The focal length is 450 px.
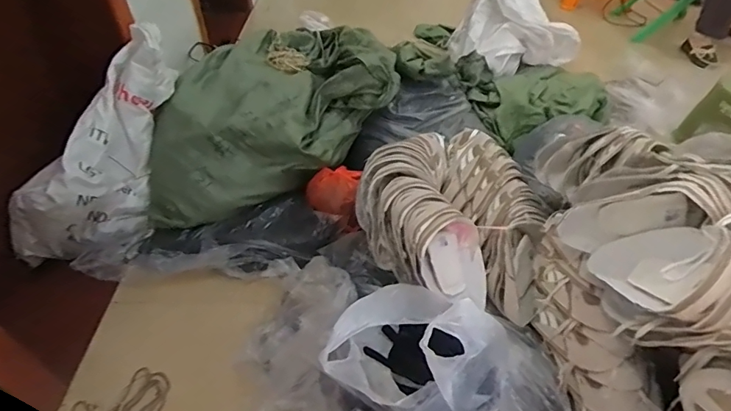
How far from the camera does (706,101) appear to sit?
152.9 cm

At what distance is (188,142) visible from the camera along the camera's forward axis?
1.27 meters

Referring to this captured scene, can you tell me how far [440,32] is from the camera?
88.91 inches

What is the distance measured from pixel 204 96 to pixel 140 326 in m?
0.68

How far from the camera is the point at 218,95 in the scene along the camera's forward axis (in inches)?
53.74

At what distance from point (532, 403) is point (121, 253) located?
1094 millimetres

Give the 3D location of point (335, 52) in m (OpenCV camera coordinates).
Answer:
(-0.099, -0.505, 1.470)

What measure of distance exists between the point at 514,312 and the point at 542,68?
1.37 m

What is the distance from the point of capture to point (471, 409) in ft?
2.40

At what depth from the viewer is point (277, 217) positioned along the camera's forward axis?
129.3 cm

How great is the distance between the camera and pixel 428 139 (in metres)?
1.12

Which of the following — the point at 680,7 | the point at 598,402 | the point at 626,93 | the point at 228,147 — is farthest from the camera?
the point at 680,7

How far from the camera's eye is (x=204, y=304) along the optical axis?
114.4 cm

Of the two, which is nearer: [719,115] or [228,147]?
[228,147]

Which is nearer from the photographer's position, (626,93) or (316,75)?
(316,75)

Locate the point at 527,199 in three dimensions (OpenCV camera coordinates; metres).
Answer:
(0.368, -0.013, 1.013)

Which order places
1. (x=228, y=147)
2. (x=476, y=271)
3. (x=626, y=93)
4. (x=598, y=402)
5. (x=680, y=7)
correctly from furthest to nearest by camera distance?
(x=680, y=7) → (x=626, y=93) → (x=228, y=147) → (x=476, y=271) → (x=598, y=402)

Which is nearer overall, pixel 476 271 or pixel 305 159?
pixel 476 271

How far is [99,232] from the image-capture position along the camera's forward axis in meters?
1.21

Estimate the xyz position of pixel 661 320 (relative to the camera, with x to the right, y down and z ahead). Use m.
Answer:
(0.433, 0.169, 0.654)

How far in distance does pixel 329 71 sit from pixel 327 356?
3.089 feet

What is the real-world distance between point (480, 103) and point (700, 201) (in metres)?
0.96

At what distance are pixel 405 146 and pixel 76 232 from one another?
35.07 inches
